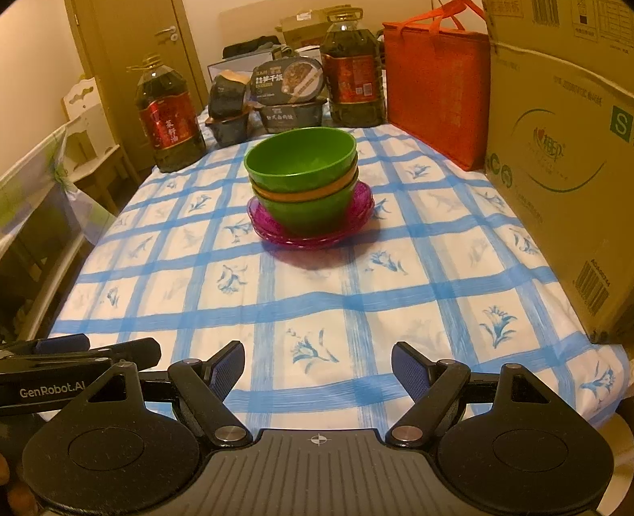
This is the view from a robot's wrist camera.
**From the spot at pixel (422, 37), how far is the spot at pixel (255, 253)? Report lengths in cm. Reply in plain English.**
Around 54.1 cm.

**From the spot at pixel (512, 288), how far is the spot at pixel (466, 82)? Report lengths in cm. Reply in plain English.**
Around 37.8 cm.

**From the spot at pixel (328, 25), how far is the spot at pixel (332, 47)? Report lengths in cm. Reply in plain English.**
Around 102.5 cm.

